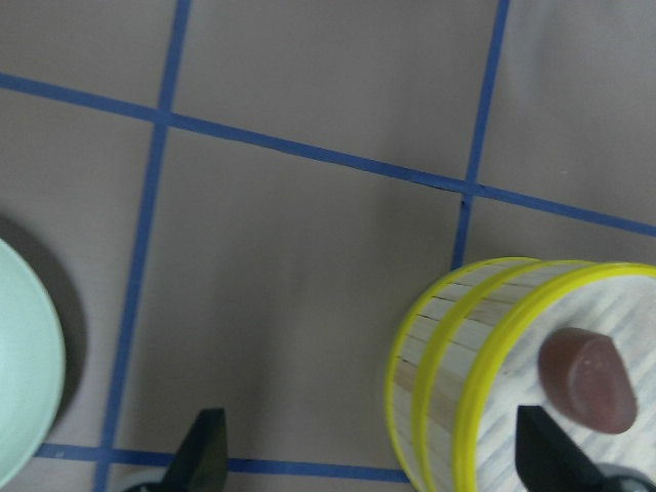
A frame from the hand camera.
Relative to the camera, point (596, 138) sits at a depth of forty-three centimetres.
Relative to the camera, point (83, 357) sits at a depth of thirty-three centimetres.
Relative to the camera, point (429, 362) sits at a depth of thirty-one centimetres.
Relative to the camera, point (559, 477) sits at a depth of twelve centimetres.
Relative to the camera, point (87, 16) sits at a depth of thirty-three centimetres.
Relative to the camera, point (250, 433) sits at a depth of thirty-five centimetres.
By my estimate, point (507, 360) is thirty centimetres from the camera.
The distance separating point (596, 138) and point (559, 477) is roughly thirty-nine centimetres.
